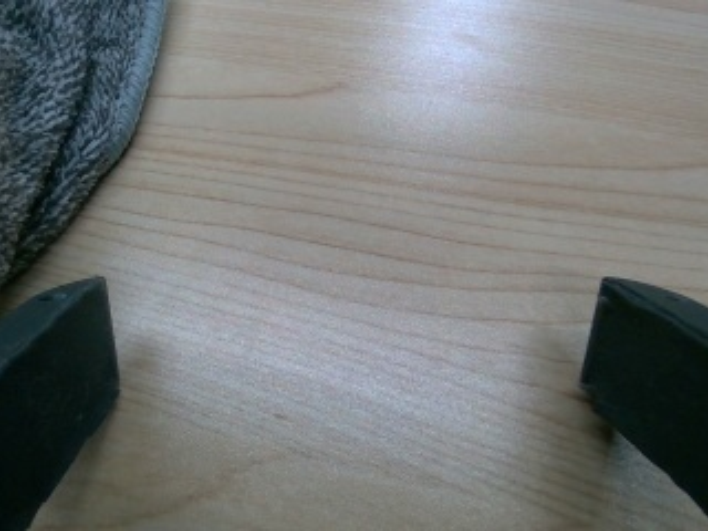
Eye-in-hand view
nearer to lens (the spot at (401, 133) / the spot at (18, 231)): The spot at (18, 231)
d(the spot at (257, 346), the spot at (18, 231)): 56 millimeters
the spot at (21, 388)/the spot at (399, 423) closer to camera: The spot at (21, 388)
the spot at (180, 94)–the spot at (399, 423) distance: 105 millimeters
